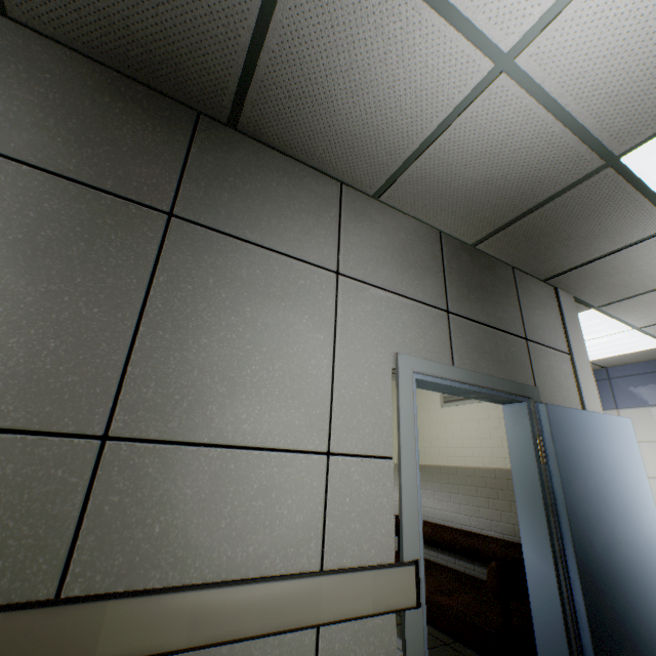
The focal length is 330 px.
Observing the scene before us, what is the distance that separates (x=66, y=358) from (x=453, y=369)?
6.60 feet

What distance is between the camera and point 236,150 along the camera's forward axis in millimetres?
1855

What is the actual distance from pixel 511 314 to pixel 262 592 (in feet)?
8.53

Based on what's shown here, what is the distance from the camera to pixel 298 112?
176 cm

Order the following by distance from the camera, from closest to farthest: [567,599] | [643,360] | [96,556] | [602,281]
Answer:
[96,556], [567,599], [602,281], [643,360]

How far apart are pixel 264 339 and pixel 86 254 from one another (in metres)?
0.80

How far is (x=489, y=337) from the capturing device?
249cm

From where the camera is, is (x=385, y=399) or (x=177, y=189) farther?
(x=385, y=399)

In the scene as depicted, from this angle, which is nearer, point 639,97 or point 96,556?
point 96,556

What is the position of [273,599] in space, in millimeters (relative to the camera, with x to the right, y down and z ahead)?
(-206, 1017, 1230)

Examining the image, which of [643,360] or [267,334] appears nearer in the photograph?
[267,334]

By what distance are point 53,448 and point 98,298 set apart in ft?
1.82

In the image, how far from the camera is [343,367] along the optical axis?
176 centimetres

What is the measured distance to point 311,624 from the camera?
49.9 inches

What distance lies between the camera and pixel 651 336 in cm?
428

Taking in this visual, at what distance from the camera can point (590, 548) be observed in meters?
2.13

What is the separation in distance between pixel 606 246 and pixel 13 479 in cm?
378

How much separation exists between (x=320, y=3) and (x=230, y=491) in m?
2.01

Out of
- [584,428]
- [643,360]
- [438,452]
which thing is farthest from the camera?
[643,360]

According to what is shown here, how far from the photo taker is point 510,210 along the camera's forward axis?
2.33 metres

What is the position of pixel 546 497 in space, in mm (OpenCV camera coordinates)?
(1488, 1154, 2230)

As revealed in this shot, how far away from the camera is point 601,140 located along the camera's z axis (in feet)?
5.95

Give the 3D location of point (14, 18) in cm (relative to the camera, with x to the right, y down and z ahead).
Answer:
(-137, -136, 144)
